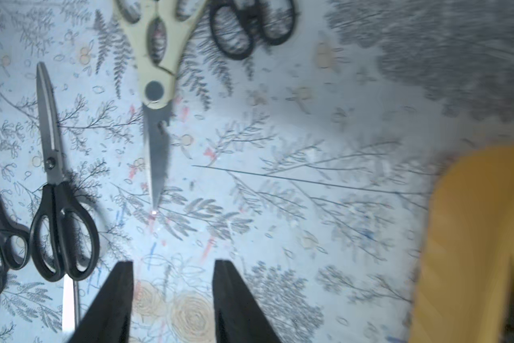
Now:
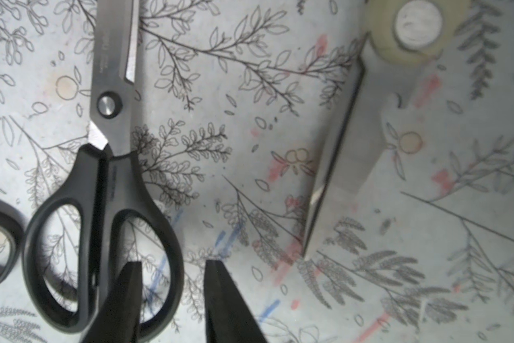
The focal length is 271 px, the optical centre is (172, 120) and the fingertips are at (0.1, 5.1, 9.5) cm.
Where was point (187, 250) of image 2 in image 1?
[103, 225]
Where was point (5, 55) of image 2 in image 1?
[11, 154]
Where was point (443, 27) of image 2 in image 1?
[165, 89]
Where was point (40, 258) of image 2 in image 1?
[40, 249]
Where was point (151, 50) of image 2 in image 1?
[65, 134]
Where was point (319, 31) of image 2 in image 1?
[129, 103]
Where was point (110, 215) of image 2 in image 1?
[59, 214]
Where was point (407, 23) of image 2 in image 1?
[149, 92]
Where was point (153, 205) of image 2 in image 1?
[78, 205]
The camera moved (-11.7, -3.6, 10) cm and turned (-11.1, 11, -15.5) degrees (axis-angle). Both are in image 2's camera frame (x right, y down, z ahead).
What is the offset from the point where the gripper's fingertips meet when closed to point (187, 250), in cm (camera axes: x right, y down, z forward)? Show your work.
Match in image 1: (103, 225)
Lens distortion: small
Without the rotation = (103, 225) rotated by (11.1, -11, 15.5) degrees = (29, 145)
Parallax in x = 29 - 187 = -158 px
Pixels from centre = 29 - 172 = -143 px
Depth = (focal length * move right - pixels from centre * move ahead) / parallax = (271 * (-11.7) - (-143) * 10) / (-158) = (-3170.7 - (-1430)) / (-158) = -1740.7 / (-158) = 11.0 cm
Right of the camera ≈ 0.6 cm
Down from the camera ≈ 4.9 cm
From the fingertips = (right, down, depth) - fingertips = (0.6, 4.9, 11.0) - (0.1, 5.1, 9.5) = (0.5, -0.2, 1.5) cm
Is that point where the fingertips would close? maybe
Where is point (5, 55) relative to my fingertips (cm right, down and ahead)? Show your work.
Match in image 1: (11, 154)
Lens distortion: small
Without the rotation = (11, 154) rotated by (11.1, -11, 15.5) degrees = (-68, 44)
Parallax in x = -68 - 5 = -73 px
Pixels from centre = -68 - 172 = -240 px
Depth = (focal length * move right - pixels from centre * move ahead) / parallax = (271 * (-11.7) - (-240) * 10) / (-73) = (-3170.7 - (-2400)) / (-73) = -770.7 / (-73) = 10.6 cm
Right of the camera = (x - centre x) * depth / focal length = (5 - 172) * 10.6 / 271 = -6.5 cm
Down from the camera = (y - centre y) * depth / focal length = (55 - 120) * 10.6 / 271 = -2.5 cm
From the fingertips = (right, down, depth) - fingertips = (-6.5, -2.5, 10.6) - (0.1, 5.1, 9.5) = (-6.6, -7.6, 1.1) cm
Is that point where the fingertips would close? no
